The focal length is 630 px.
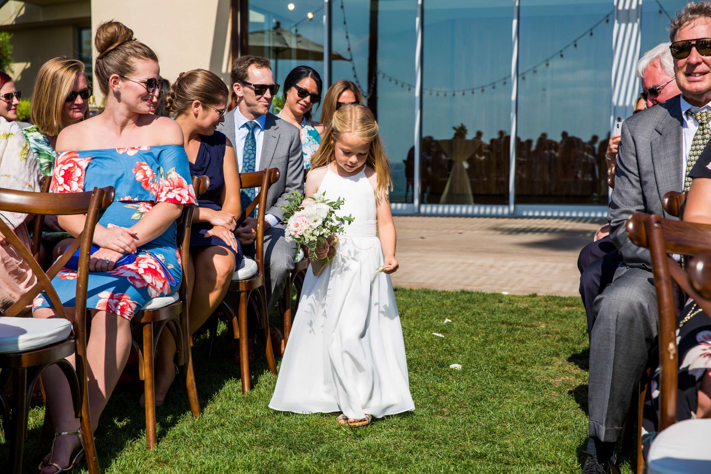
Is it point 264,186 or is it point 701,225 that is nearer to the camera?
point 701,225

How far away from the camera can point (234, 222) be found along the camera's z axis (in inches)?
141

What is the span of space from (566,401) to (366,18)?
11.7 m

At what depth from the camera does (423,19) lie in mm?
13289

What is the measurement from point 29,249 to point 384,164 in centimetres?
188

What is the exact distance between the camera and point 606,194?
13414mm

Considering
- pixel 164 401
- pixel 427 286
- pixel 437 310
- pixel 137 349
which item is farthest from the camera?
pixel 427 286

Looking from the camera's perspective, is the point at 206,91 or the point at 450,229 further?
the point at 450,229

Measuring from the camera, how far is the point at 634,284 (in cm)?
246

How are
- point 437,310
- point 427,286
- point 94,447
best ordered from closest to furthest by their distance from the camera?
point 94,447 < point 437,310 < point 427,286

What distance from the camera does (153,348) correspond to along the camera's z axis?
110 inches

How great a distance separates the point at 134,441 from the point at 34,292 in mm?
885

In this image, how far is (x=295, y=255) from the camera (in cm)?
418

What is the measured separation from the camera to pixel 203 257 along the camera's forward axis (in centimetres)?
339

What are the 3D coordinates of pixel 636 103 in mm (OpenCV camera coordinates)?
(2211, -1053, 5000)

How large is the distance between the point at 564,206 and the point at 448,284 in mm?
7714

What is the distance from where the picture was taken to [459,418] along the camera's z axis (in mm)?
3162

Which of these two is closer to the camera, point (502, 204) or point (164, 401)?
point (164, 401)

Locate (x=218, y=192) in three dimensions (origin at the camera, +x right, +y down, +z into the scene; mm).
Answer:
(-822, -265, 3799)

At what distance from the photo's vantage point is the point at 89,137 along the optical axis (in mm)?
3047

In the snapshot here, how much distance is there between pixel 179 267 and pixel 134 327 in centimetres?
34

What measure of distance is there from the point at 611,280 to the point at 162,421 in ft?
7.52

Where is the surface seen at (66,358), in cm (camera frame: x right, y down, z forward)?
(-109, 46, 239)
